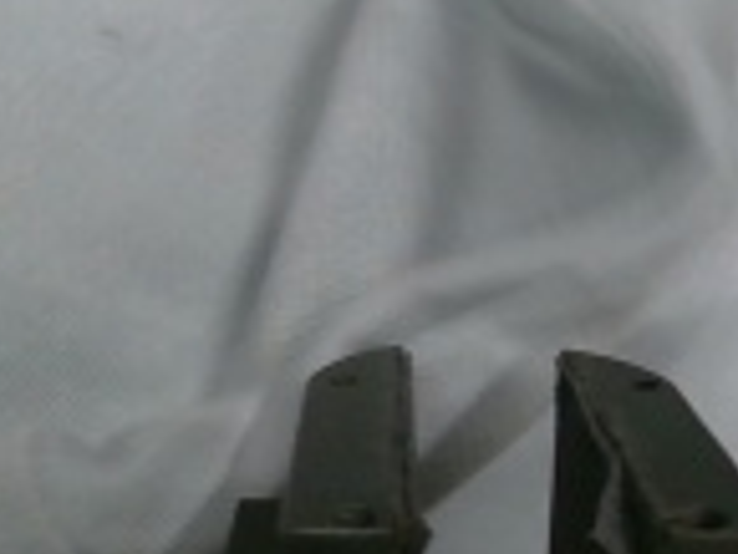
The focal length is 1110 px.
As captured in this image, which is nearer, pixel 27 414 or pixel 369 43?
pixel 27 414

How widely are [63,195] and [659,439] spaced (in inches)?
3.29

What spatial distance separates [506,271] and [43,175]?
6.3 centimetres

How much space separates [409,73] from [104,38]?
0.044 meters

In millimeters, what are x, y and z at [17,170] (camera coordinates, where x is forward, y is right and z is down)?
(139, -43, -13)

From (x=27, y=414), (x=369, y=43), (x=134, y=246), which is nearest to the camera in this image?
(x=27, y=414)

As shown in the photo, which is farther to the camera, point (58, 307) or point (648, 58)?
point (648, 58)

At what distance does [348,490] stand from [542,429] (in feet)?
0.224

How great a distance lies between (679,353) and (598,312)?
0.015 m

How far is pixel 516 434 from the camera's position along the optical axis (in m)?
0.144

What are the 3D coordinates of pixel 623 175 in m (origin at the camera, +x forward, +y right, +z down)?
(0.170, 0.039, -0.015)

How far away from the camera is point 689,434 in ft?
0.295

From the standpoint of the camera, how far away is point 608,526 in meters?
0.086

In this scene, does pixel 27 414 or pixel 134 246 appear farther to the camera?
pixel 134 246

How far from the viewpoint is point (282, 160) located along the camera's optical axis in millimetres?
160

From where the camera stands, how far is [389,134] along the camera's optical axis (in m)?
0.164

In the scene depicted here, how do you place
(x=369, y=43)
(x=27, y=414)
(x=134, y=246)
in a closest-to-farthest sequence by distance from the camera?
1. (x=27, y=414)
2. (x=134, y=246)
3. (x=369, y=43)

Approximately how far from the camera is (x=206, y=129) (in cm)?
15.8

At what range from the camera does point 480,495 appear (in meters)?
0.138

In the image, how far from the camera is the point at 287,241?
5.82 inches

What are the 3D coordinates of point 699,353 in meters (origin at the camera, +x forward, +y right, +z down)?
(0.165, 0.050, 0.012)

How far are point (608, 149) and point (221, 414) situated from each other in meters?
0.077

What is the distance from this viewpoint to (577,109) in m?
0.172
